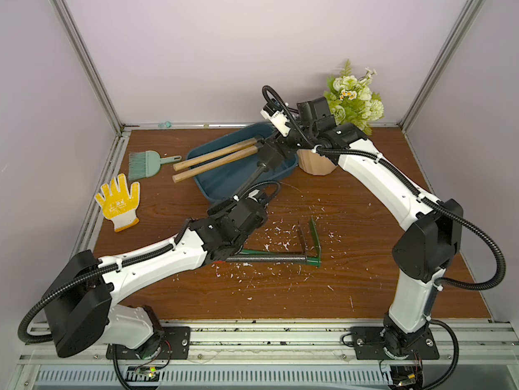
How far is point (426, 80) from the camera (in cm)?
108.2
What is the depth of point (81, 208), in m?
1.046
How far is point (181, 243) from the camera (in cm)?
54.3
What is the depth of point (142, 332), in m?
0.609
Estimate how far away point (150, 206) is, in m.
1.009
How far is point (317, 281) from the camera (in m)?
0.847
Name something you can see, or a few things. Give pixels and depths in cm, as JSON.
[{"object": "yellow white work glove", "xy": [120, 206], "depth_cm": 100.4}, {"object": "aluminium front rail frame", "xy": [214, 344], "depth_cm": 76.5}]
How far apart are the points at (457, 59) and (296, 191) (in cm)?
66.7
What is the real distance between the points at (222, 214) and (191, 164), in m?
0.406
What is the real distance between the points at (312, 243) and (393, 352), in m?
0.320
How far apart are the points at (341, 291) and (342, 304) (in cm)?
3.2
